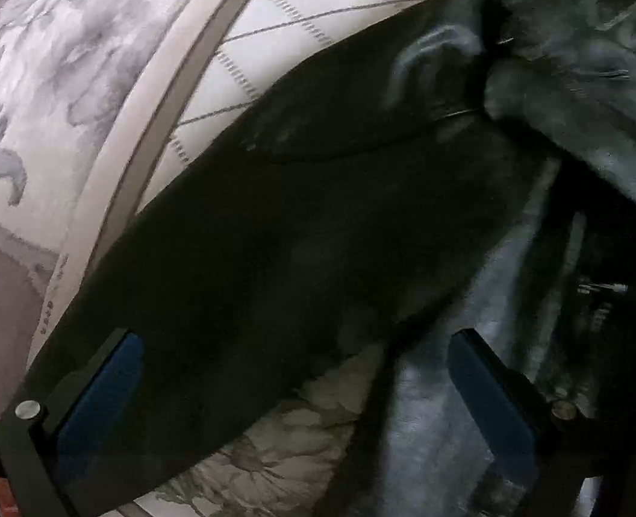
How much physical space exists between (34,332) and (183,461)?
17.0 centimetres

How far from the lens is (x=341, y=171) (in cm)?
17.2

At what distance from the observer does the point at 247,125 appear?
0.19 m

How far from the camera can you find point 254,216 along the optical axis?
17.3 cm

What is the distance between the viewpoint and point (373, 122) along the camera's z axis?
0.17 m

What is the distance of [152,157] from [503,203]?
0.21 meters

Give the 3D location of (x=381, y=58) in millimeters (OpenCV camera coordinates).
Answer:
(36, -105, 174)

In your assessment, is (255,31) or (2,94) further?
(2,94)

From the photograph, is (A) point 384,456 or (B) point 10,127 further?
(B) point 10,127

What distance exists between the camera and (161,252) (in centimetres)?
17.7

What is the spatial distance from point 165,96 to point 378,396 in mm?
235

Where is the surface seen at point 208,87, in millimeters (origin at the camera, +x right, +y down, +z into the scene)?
(-74, -115, 223)

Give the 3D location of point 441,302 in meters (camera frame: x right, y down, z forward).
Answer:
(0.056, 0.020, 0.160)

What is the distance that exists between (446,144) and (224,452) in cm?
20.3

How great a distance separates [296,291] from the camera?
16.3 centimetres

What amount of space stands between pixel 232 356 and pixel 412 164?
123 mm

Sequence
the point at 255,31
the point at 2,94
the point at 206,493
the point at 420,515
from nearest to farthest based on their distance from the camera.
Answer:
the point at 420,515
the point at 206,493
the point at 255,31
the point at 2,94

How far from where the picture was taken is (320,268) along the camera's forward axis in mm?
162

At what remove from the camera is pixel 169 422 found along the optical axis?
0.17m

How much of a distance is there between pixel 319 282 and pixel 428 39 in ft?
0.47

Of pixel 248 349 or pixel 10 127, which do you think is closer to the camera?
pixel 248 349

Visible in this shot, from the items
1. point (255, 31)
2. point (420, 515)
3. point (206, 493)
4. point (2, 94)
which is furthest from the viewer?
point (2, 94)

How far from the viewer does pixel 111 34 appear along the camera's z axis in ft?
0.83
